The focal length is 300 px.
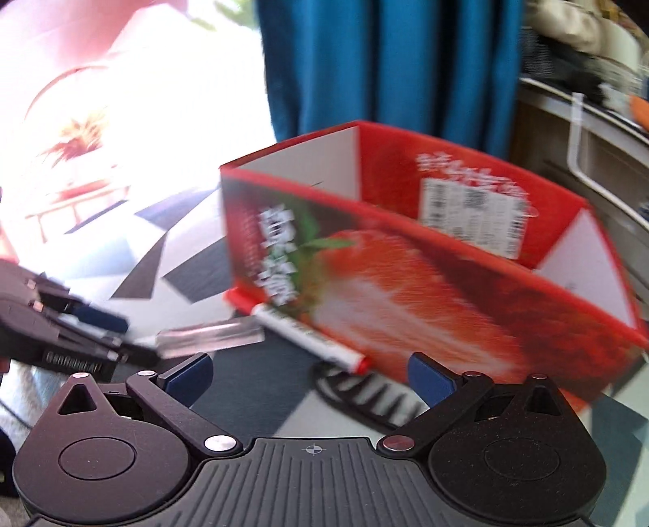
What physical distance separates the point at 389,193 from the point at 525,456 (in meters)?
0.358

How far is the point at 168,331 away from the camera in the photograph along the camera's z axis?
240mm

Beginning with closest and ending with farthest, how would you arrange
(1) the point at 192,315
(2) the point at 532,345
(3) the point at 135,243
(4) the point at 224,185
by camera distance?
(2) the point at 532,345
(4) the point at 224,185
(1) the point at 192,315
(3) the point at 135,243

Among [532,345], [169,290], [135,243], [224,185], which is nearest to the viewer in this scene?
[532,345]

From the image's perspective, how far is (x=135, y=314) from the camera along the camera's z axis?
10.24 inches

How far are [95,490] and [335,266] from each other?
0.548 feet

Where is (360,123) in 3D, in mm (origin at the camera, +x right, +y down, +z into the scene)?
(61, -198, 333)

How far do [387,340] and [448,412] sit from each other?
0.423ft

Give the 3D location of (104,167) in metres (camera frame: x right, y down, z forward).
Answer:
(-0.560, -0.315, 0.637)

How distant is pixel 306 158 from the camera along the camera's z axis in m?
0.281

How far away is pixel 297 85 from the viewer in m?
0.499

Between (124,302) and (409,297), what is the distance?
27.2 centimetres

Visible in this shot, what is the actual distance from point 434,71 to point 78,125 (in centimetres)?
80.4

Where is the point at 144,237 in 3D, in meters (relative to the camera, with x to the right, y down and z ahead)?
(-0.225, -0.063, 0.362)

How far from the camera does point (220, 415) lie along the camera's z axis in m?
0.193

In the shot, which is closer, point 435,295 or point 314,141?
point 435,295

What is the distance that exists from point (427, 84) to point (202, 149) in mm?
665

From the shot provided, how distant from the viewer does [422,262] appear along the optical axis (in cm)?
14.6

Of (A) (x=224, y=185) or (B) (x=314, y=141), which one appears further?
(B) (x=314, y=141)

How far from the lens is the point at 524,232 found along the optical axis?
0.279 m

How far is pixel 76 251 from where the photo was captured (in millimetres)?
342

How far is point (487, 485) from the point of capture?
0.039 meters
